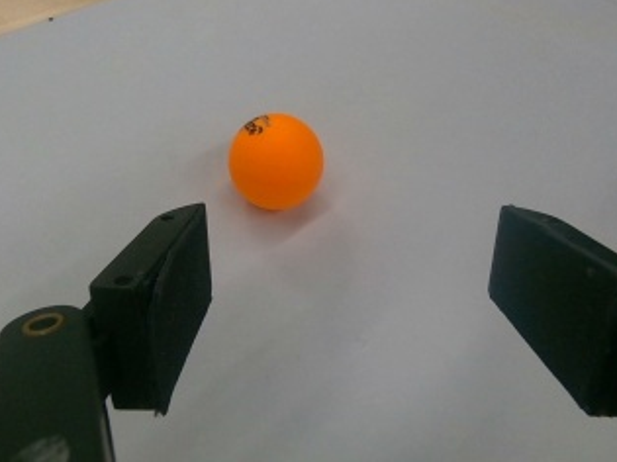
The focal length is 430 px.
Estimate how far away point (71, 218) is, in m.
0.18
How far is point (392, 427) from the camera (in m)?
0.15
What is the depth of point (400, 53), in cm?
26.4
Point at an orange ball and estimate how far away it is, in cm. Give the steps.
Pixel: (275, 161)
Edges: (228, 162), (324, 162)
Size in the image = 324 - 228 = 96 px
Actual size ~ 3.9 cm
Depth = focal length * actual size / size in the image = 430 * 3.9 / 96 = 17.5 cm
